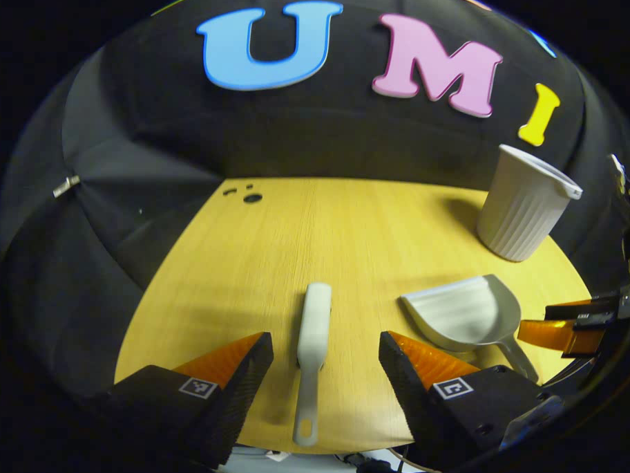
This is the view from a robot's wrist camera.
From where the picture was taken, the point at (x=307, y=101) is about 457 millimeters away.
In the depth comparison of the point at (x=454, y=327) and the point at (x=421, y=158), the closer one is the point at (x=454, y=327).
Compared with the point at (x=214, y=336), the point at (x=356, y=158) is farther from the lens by 327 millimeters.
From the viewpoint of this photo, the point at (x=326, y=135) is 536 millimeters away.
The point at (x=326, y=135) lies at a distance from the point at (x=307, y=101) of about 119 millimeters.
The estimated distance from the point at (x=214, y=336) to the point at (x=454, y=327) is 352 millimeters.
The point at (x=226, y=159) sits 596 millimeters from the camera.
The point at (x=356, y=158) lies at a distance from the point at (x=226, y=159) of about 384 millimeters.
